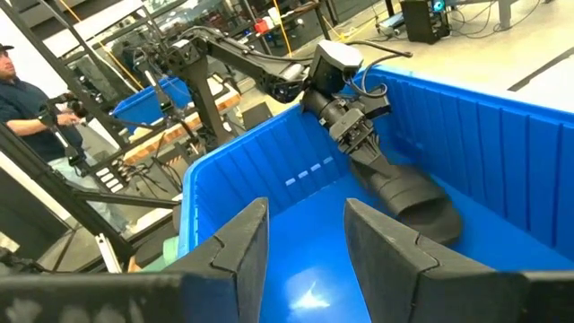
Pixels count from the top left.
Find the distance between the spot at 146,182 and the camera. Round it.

73in

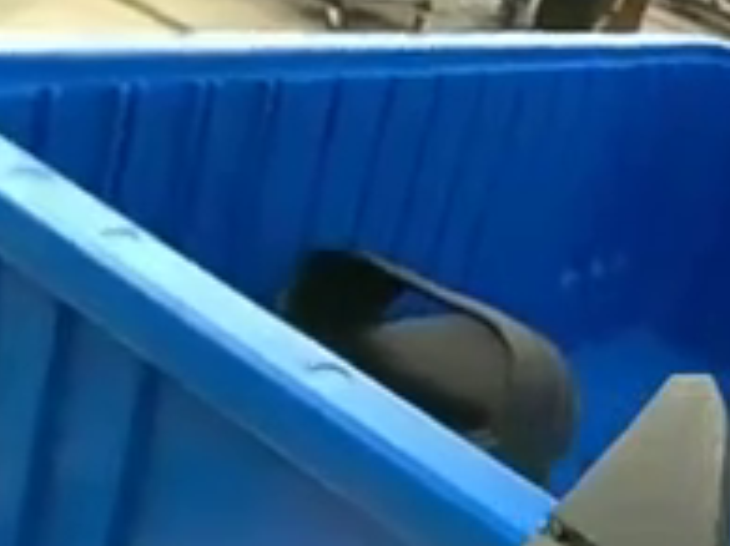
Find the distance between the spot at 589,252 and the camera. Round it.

25in

